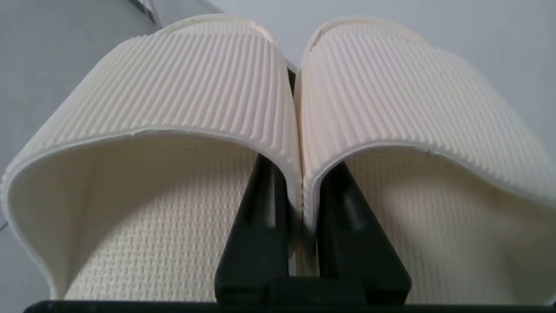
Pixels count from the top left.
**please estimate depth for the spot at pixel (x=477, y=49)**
The spot at pixel (x=477, y=49) sits about 0.354 m away.

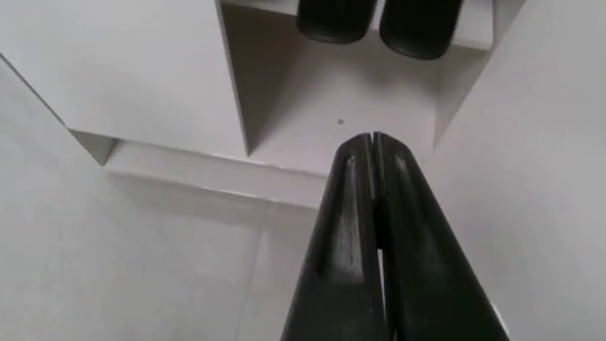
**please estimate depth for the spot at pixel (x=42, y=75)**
The spot at pixel (x=42, y=75) sits about 0.609 m away.

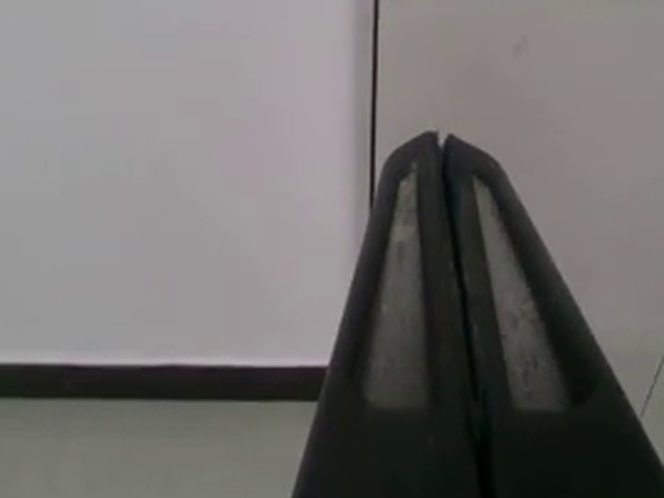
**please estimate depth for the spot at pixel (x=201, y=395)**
The spot at pixel (x=201, y=395) sits about 1.134 m away.

